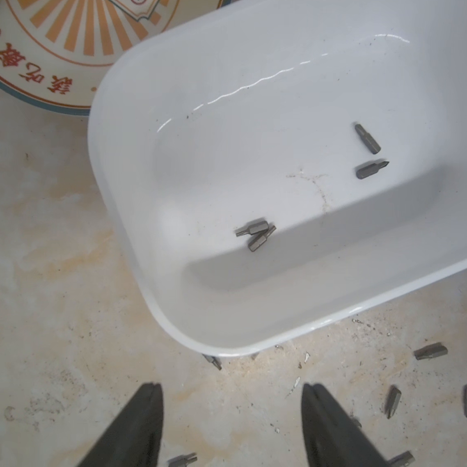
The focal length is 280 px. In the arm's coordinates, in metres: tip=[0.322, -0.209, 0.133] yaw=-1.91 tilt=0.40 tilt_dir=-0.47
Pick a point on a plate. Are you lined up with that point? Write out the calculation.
Plate: pixel (65, 23)
Going straight down, the gripper lands at: (213, 288)
Error right in the image ≈ -0.099 m
Error up in the image ≈ 0.176 m
Image right, in the arm's axes = (cos(yaw), sin(yaw)) = (cos(-1.91), sin(-1.91)) = (-0.333, -0.943)
Image up, in the arm's axes = (-sin(yaw), cos(yaw)) = (0.943, -0.333)
Move = error right * image right + error up * image up = -0.099 * (-0.333, -0.943) + 0.176 * (0.943, -0.333) = (0.199, 0.035) m
Goal = tip + move = (0.322, -0.209) + (0.199, 0.035) = (0.521, -0.174) m
Distance to move = sqrt(0.199^2 + 0.035^2) = 0.202 m
Lined up (within 0.02 m)? 0.202 >= 0.02, so no
